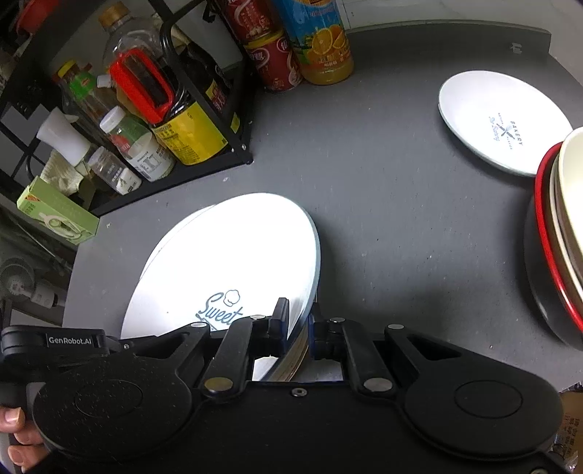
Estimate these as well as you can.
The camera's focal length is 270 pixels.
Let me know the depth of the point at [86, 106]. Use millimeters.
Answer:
It's 257 millimeters away.
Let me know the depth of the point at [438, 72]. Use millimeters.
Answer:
It's 287 millimeters away.
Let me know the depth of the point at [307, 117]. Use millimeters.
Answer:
It's 319 millimeters away.
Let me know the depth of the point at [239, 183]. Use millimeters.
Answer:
It's 307 millimeters away.
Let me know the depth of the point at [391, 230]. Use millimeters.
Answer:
It's 225 millimeters away.
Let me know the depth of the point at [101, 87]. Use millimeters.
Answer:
It's 228 millimeters away.
